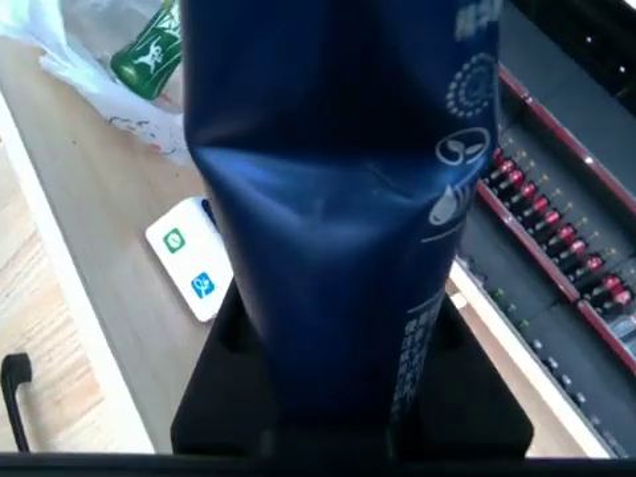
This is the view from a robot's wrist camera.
**Question:** What distance separates the surface at (98,374) from the camera in inches? Answer in a sentence.
**Answer:** Measured from the camera, the surface at (98,374) is 10.5 inches away.

**Question:** Please give distance of the surface at (88,369) from the surface at (143,21). I need it in inches. Answer in a sentence.
**Answer:** The straight-line distance between the surface at (88,369) and the surface at (143,21) is 19.1 inches.

**Question:** the depth at the surface at (43,239) in inches? Answer in a sentence.
**Answer:** By my estimate, the surface at (43,239) is 11.8 inches from the camera.

**Question:** Now determine: the surface at (9,134) or the surface at (143,21), which is farther from the camera? Answer in a sentence.
**Answer:** Given the surface at (9,134) and the surface at (143,21), the farther one from the lens is the surface at (143,21).

**Question:** What is the depth value of the surface at (175,266) in inches? Answer in a sentence.
**Answer:** The surface at (175,266) has a depth from the camera of 14.1 inches.

**Question:** In this picture, how far from the camera is the surface at (51,199) in inches? Answer in a sentence.
**Answer:** Measured from the camera, the surface at (51,199) is 13.0 inches away.

